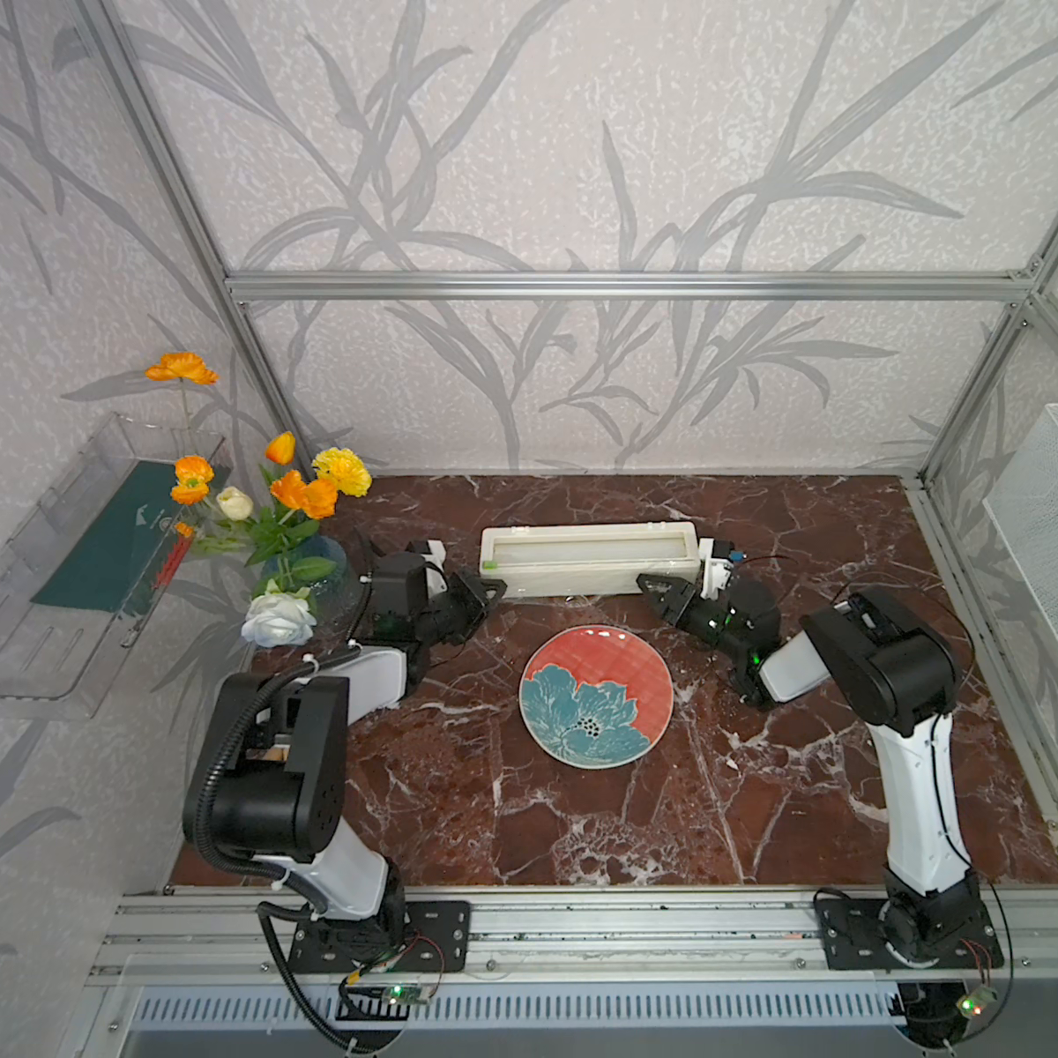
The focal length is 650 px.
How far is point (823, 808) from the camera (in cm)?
84.9
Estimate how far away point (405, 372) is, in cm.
110.1
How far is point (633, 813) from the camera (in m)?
0.843
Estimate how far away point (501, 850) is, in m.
0.815
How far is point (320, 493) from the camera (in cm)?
76.3
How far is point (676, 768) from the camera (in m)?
0.881
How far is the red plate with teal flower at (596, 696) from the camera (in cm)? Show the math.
Endpoints: (562, 633), (629, 760)
True size ~ 20.8 cm
Size in pixels = sqrt((629 - 562)**2 + (760 - 633)**2) = 144 px
Distance = focal length * true size / size in pixels = 650 * 20.8 / 144 = 93.9 cm
